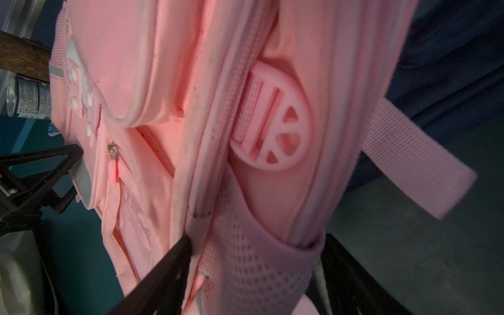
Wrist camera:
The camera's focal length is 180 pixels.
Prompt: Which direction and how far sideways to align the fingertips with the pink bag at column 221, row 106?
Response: 1.3 cm to the left

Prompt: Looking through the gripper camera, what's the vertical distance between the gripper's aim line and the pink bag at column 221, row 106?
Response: 7.0 cm up

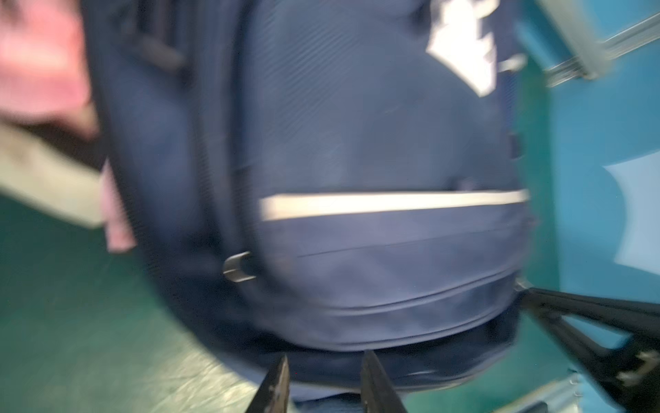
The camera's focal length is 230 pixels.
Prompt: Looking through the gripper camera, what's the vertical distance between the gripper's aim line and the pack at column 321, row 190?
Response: 5.0 cm up

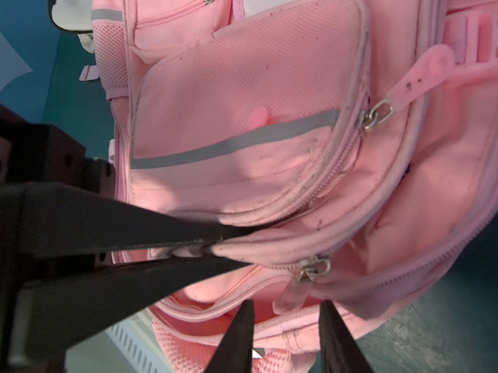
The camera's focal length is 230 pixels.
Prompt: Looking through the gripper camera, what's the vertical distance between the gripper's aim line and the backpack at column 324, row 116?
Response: 6.6 cm up

